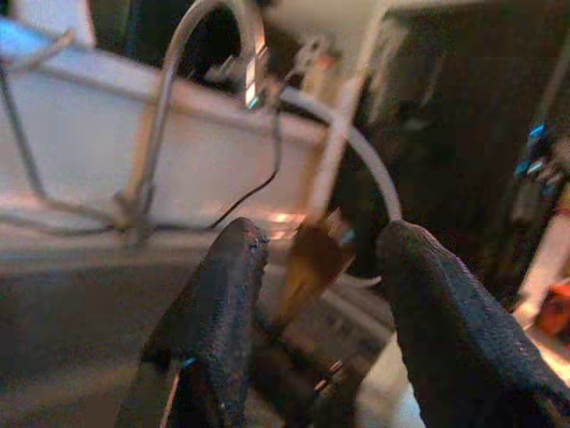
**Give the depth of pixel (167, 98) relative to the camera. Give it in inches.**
18.1 inches

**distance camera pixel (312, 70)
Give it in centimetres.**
70.6 centimetres

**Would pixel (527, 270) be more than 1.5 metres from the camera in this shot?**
no

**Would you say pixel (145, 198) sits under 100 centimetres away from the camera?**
yes

